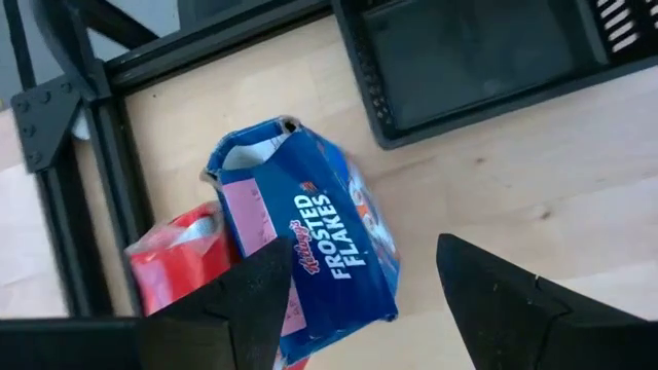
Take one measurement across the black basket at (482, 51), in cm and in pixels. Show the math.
True size ~ 12.7 cm
Opposite edges: (355, 74), (624, 74)
Size in the image = 624 - 355 = 269 px
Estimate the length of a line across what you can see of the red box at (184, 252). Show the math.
True size ~ 3.8 cm
Opposite edges: (135, 281), (224, 230)
Size in the image = sqrt((224 - 135)**2 + (281 - 230)**2) = 103 px
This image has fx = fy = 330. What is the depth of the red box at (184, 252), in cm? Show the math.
Depth = focal length * true size / size in the image = 330 * 3.8 / 103 = 12.2 cm
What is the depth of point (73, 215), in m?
0.25
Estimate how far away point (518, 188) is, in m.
0.20
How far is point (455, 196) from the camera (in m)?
0.21
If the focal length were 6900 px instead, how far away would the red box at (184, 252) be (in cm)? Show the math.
Depth = focal length * true size / size in the image = 6900 * 3.8 / 103 = 254.6 cm
